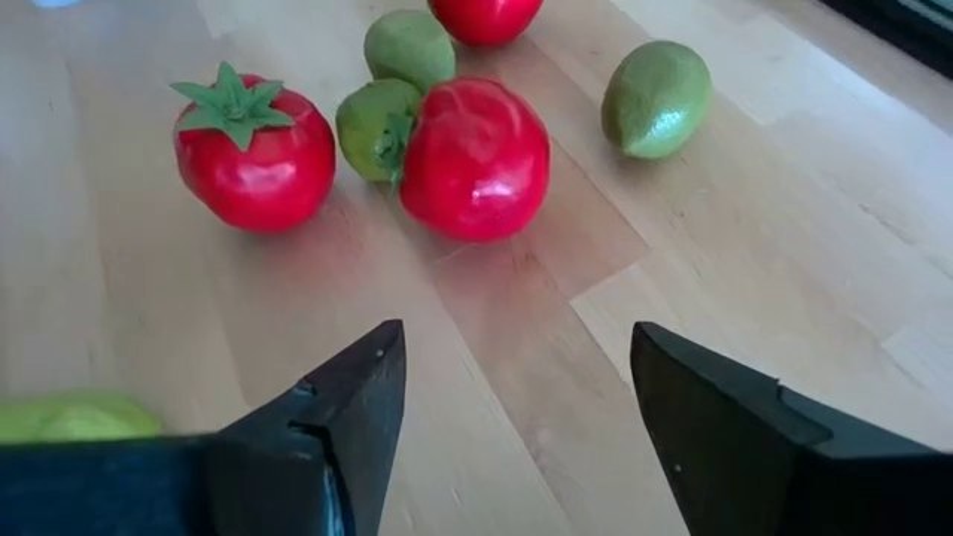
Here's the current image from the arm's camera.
[request] With sorted(objs, key=lambda o: -o.x), would the green fruit at (657, 99) appear before or after a detection at the image's centre column?
(A) before (B) after
[reply] (A)
[request] If the green fruit at (657, 99) were pushed directly away from the red tomato at (474, 180), would it move to the right or left in the image?
(A) right (B) left
[reply] (A)
